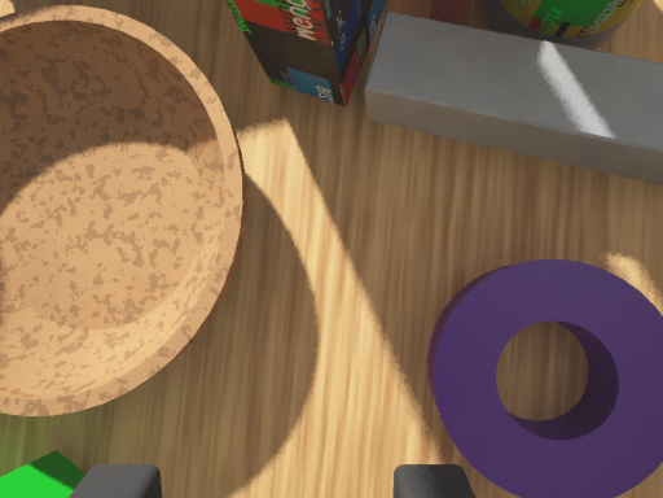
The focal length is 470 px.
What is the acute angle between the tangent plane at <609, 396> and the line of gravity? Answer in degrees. 0
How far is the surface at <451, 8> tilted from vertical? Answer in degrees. 0
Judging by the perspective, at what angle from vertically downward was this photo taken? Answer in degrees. 8
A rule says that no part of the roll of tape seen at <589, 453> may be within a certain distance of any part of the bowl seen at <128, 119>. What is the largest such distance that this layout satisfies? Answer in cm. 6
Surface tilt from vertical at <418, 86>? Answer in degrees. 90
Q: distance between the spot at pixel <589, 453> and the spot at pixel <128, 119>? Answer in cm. 17
